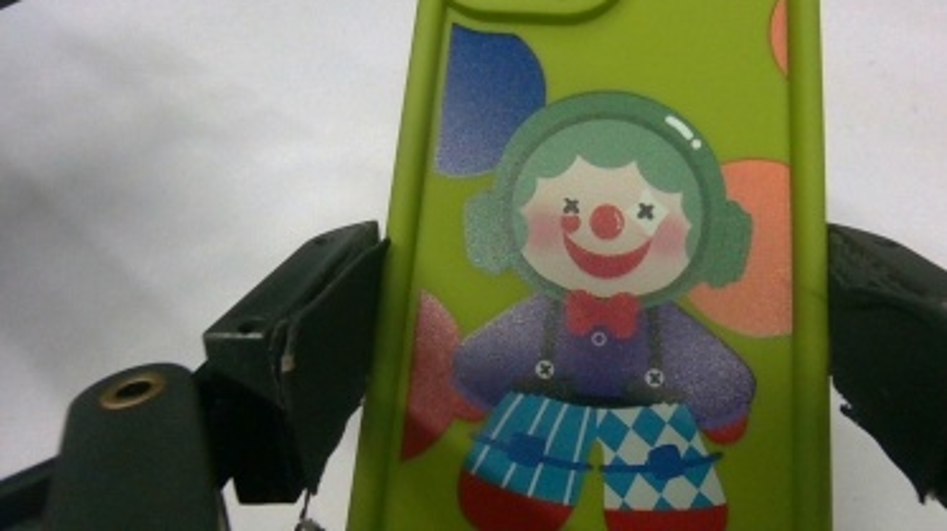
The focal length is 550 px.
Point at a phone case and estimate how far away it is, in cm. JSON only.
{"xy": [600, 384], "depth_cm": 8.1}
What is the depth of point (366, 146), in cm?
24.8
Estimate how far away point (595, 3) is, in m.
0.091
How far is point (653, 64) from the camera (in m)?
0.090
